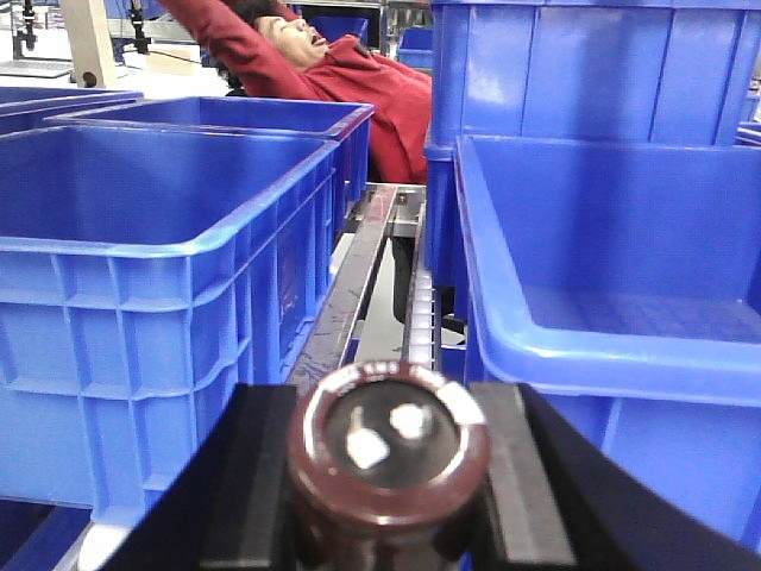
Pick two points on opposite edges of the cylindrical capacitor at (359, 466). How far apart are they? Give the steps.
Actual span ≈ 2.8 cm
Edge pixels: (289, 466), (486, 466)
Apparent span = 486 − 289 = 197 px
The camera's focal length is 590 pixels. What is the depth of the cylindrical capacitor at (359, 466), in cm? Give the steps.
Depth = focal length × actual span ÷ apparent span = 590 × 2.8 ÷ 197 = 8.4 cm
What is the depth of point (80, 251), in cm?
26.7
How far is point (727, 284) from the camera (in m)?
0.611
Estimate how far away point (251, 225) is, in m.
0.350
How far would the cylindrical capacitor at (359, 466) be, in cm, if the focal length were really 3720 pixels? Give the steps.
Depth = focal length × actual span ÷ apparent span = 3720 × 2.8 ÷ 197 = 52.9 cm
